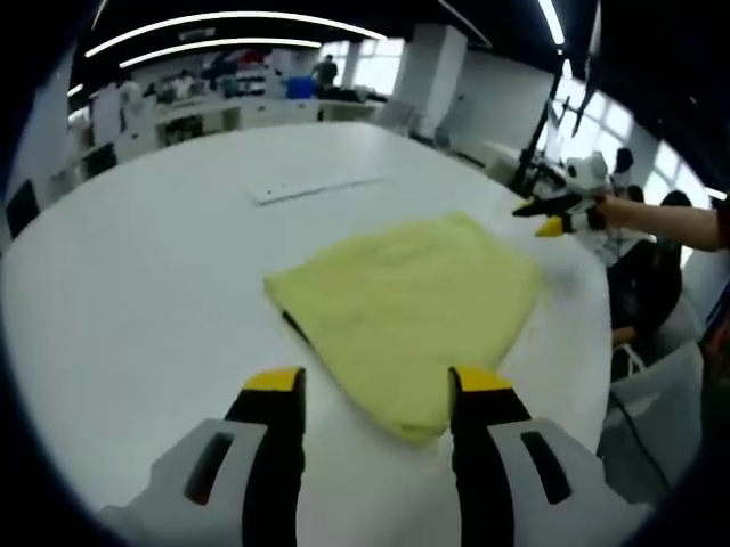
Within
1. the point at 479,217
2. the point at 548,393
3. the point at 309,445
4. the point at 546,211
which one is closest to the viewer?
the point at 309,445

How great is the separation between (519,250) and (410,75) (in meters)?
4.300

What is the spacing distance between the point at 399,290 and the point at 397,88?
179.89 inches

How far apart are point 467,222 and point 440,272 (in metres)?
0.164

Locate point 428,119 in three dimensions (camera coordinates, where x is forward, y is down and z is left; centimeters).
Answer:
(332.6, -239.8, -86.2)

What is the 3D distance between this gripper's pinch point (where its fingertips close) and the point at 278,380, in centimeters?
5.2

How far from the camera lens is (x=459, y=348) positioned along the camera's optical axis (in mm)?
214

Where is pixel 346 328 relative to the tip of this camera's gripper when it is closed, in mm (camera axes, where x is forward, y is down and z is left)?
(81, 3, 22)

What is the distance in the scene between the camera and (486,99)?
3.305 meters

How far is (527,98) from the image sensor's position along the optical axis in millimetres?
2801

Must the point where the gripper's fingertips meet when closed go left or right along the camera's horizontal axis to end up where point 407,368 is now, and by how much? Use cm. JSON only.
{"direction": "right", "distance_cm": 3.0}

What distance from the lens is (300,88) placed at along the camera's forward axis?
6.191ft

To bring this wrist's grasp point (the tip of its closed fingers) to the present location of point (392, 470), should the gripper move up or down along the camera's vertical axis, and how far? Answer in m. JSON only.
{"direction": "down", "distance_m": 0.092}

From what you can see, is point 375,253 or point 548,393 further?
point 375,253

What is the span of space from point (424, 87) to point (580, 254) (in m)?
3.914

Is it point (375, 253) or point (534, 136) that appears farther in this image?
point (534, 136)

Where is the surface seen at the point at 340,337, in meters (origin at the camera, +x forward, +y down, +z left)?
(0.196, 0.059, 0.029)

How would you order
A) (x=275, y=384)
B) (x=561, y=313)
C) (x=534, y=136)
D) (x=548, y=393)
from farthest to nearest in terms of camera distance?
(x=534, y=136) → (x=561, y=313) → (x=548, y=393) → (x=275, y=384)

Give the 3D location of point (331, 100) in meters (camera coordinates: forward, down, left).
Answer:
(2.034, -1.709, 0.445)

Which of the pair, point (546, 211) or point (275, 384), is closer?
point (275, 384)

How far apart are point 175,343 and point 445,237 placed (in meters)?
0.369

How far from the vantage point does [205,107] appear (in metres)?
1.464

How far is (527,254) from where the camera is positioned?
38.9 centimetres

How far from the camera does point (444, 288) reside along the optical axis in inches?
10.75

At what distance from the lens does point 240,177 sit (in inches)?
15.61

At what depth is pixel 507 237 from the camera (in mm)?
418

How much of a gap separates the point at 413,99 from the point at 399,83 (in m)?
0.492
